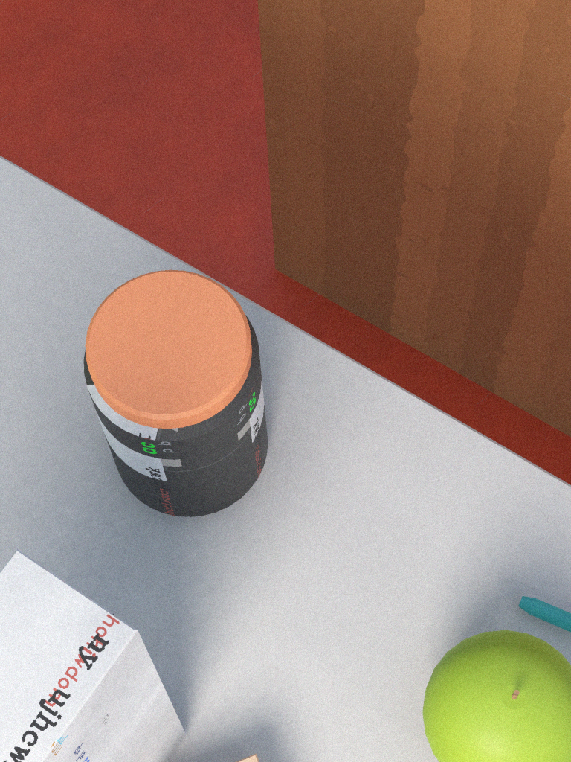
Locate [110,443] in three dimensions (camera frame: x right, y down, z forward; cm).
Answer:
(-9.1, 3.3, 75.8)

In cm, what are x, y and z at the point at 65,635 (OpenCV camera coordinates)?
(-8.5, 9.8, 56.4)

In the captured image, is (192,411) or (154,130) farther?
(154,130)

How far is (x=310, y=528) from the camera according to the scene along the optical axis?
80.7 centimetres

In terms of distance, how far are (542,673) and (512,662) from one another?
1.5 cm

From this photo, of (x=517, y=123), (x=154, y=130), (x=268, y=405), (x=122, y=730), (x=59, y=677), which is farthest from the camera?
(x=154, y=130)

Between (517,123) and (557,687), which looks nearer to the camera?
(557,687)

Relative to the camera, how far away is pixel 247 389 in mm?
710

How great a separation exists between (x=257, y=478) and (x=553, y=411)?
861 mm

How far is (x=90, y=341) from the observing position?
27.66 inches

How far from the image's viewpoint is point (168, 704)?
68.4 centimetres

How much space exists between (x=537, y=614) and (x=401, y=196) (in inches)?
28.08

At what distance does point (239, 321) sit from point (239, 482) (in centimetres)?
11.8

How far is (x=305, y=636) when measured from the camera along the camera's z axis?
78.3 cm

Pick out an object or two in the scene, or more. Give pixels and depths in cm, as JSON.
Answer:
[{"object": "jar", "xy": [178, 391], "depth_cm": 69.1}]

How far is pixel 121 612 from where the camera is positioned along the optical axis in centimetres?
79.1

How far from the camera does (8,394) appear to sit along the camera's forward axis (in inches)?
33.27

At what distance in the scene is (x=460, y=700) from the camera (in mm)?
698
